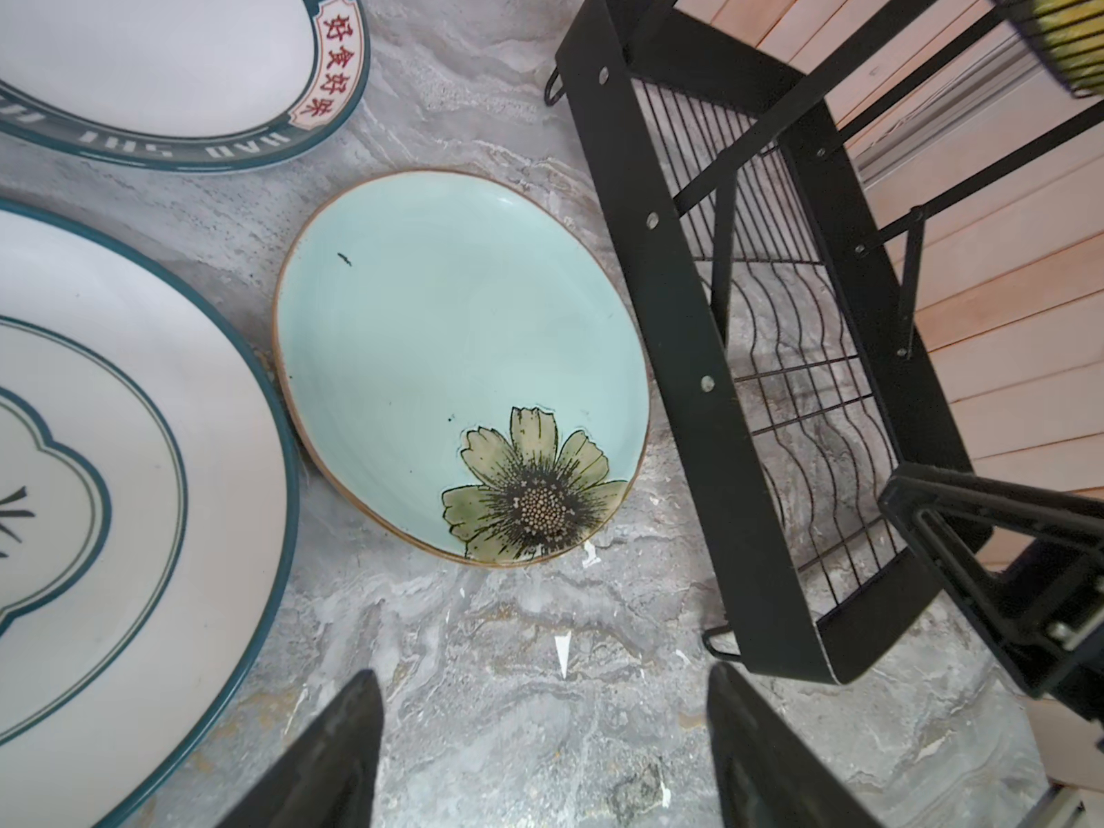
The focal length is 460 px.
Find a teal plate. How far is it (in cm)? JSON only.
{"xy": [455, 343], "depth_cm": 24.7}
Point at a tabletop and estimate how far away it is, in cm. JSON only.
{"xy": [455, 646], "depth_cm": 21.2}
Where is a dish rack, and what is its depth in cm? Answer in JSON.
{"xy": [677, 343], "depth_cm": 27.1}
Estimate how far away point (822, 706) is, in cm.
32.3
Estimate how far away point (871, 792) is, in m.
0.327
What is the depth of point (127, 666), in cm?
15.4
